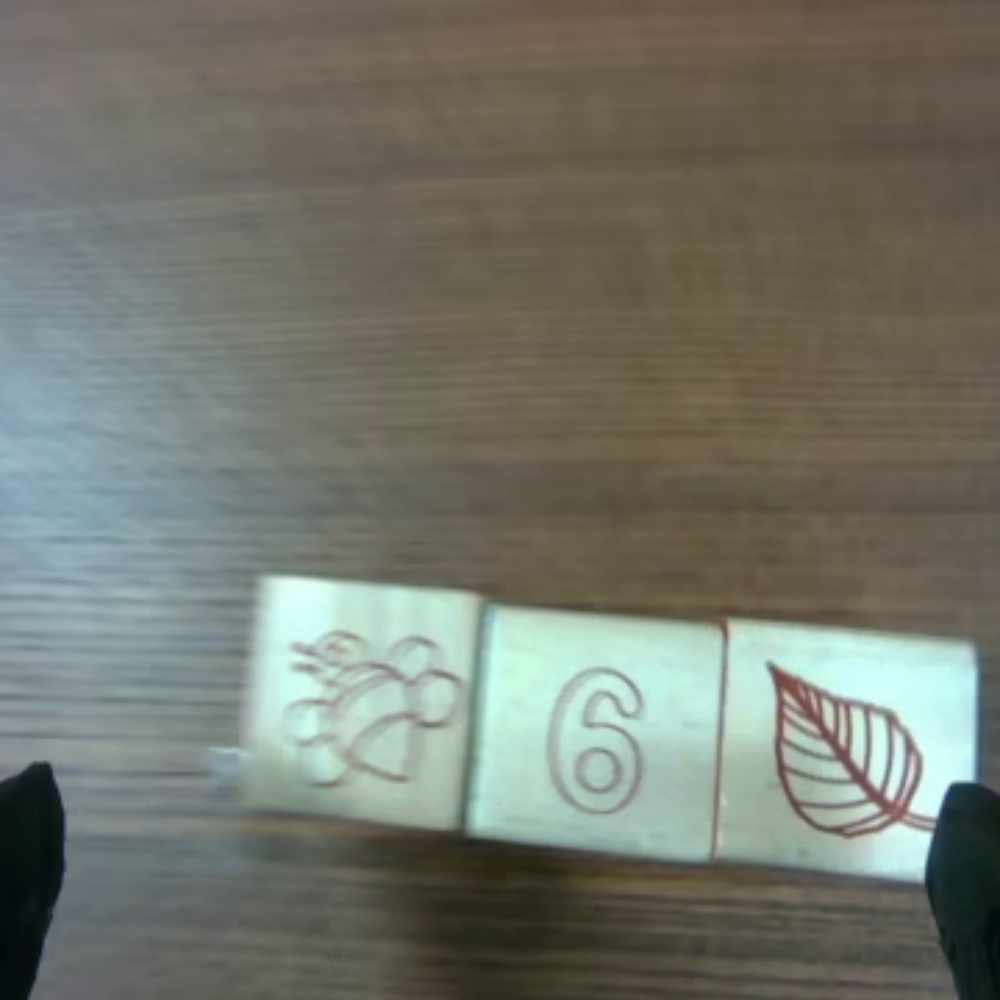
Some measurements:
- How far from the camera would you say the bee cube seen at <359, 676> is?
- approx. 0.116 m
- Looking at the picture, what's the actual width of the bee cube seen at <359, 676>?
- approx. 0.029 m
